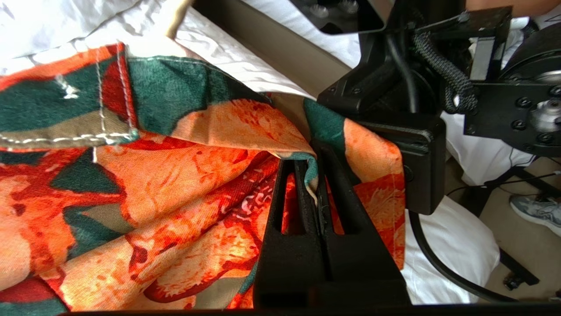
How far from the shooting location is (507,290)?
99.4 cm

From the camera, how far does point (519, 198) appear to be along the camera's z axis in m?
1.214

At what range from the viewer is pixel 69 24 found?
679 millimetres

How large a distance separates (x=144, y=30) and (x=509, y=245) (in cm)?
147.9

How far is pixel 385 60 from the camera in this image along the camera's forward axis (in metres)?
0.164

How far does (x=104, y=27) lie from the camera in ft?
2.442

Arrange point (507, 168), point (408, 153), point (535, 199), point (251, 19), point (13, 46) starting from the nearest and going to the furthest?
1. point (408, 153)
2. point (13, 46)
3. point (507, 168)
4. point (535, 199)
5. point (251, 19)

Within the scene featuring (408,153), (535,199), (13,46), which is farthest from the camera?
(535,199)

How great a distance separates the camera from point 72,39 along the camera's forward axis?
697mm

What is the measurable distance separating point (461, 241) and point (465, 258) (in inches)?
1.24

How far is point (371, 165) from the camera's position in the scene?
131 mm

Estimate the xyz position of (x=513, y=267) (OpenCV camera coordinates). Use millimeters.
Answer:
(834, 373, 995)

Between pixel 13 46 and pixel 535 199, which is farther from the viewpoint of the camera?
pixel 535 199

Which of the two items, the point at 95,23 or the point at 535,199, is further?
the point at 535,199

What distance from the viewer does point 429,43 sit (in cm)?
15.3

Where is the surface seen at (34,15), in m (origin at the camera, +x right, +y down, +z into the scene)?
(-0.544, -0.328, 0.626)

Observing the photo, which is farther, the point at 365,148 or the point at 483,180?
the point at 483,180

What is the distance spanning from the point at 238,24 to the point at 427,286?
1.666 m

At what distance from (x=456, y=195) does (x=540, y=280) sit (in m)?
0.397

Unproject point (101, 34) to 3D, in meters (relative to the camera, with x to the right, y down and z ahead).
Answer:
(-0.462, -0.334, 0.728)

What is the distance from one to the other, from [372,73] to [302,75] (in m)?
1.478

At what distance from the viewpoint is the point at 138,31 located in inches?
29.48
